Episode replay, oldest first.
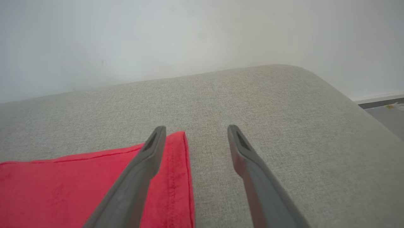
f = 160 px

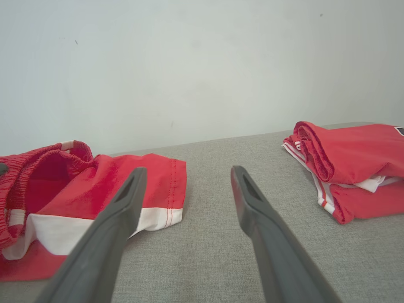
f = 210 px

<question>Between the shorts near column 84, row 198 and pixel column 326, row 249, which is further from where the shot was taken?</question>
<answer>The shorts near column 84, row 198</answer>
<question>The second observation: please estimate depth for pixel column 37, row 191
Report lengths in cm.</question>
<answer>About 23.8 centimetres</answer>
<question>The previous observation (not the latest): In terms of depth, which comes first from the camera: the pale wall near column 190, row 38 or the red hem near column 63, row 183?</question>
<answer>The red hem</answer>
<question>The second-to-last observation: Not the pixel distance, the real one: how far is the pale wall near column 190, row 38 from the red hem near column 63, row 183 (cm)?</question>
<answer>About 37.9 centimetres</answer>
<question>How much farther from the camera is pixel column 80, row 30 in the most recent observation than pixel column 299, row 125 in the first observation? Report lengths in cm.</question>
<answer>32.3 centimetres</answer>
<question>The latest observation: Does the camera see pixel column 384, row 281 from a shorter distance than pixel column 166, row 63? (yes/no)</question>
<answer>Yes</answer>
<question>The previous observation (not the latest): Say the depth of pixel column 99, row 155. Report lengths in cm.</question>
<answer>About 16.0 centimetres</answer>
